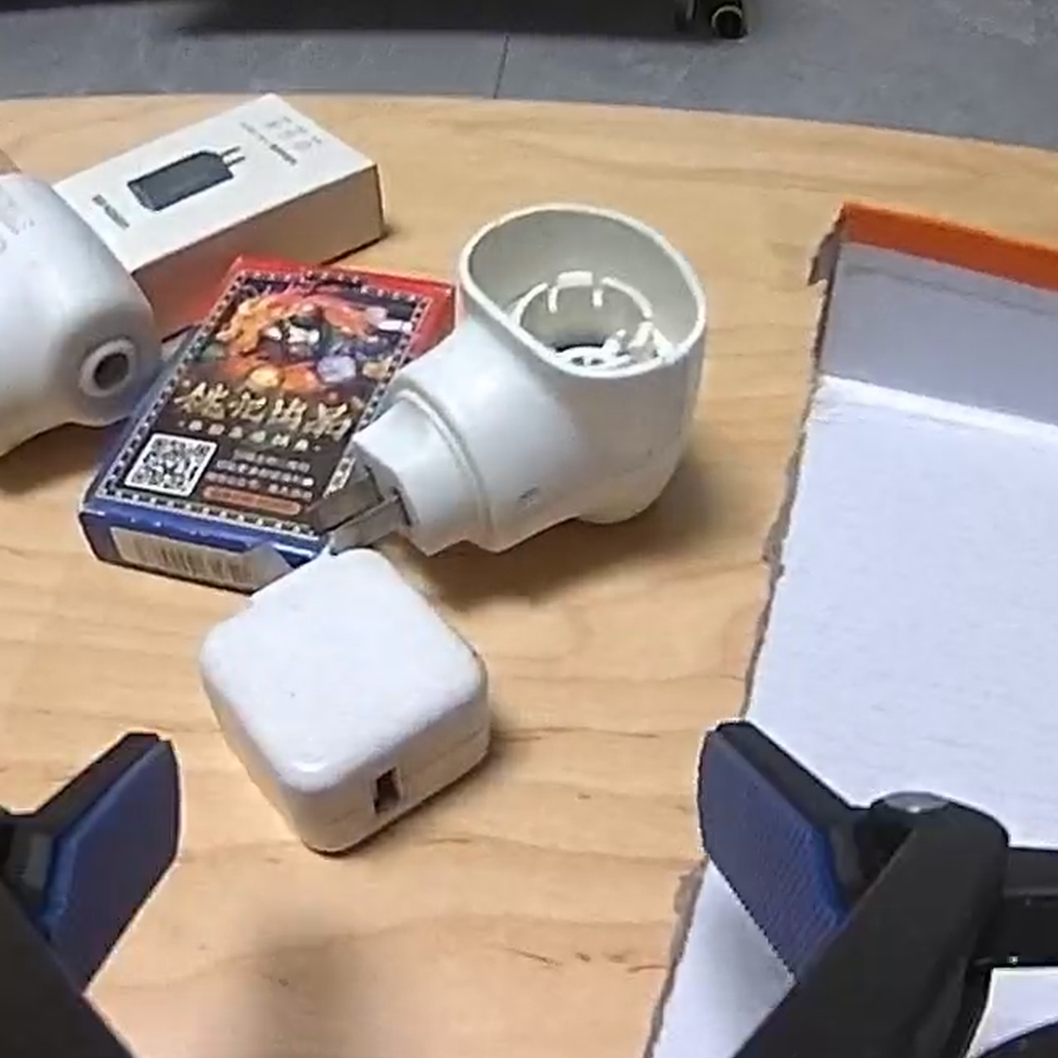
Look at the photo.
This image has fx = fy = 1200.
### For a person standing where the camera is and facing the same way, which hand, left or right, is nearer to the card pack?
Left

### To centre the card pack in the photo, should the card pack be slid left or right, as seen from the camera?
Right

